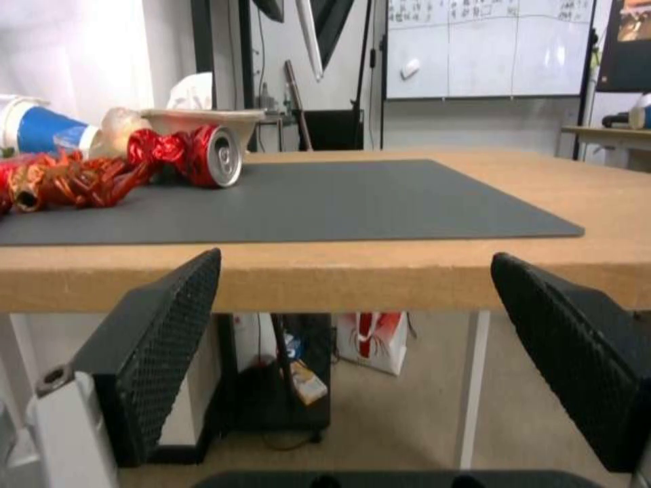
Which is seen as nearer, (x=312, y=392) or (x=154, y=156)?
(x=154, y=156)

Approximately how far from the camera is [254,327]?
1.186 metres

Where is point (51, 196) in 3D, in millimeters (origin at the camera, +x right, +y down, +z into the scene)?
(-251, -33, 297)

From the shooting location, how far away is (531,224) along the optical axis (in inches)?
8.65

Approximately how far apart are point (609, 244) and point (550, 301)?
140 mm

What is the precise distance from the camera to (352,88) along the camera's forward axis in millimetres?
2689

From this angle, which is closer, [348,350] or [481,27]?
[348,350]

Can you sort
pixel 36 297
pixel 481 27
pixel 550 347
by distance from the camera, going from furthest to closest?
pixel 481 27
pixel 36 297
pixel 550 347

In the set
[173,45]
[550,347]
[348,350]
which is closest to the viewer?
[550,347]

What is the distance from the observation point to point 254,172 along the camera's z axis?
0.502m

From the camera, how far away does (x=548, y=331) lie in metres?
0.093

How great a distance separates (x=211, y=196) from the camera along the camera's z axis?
0.346m

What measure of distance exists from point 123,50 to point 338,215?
74.0 centimetres

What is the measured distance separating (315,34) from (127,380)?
132.8 cm

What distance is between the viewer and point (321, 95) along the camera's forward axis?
2718mm

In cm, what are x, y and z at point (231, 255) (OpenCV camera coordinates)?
(-5.6, 0.5, 19.3)

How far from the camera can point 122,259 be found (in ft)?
0.629

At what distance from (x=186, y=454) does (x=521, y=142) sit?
3.032 meters

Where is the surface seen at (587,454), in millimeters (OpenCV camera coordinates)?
(816, 493, 1030)

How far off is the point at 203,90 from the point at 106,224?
55.4cm

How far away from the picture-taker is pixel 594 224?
0.735ft

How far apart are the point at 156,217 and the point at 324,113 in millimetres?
2585

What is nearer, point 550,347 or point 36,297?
point 550,347
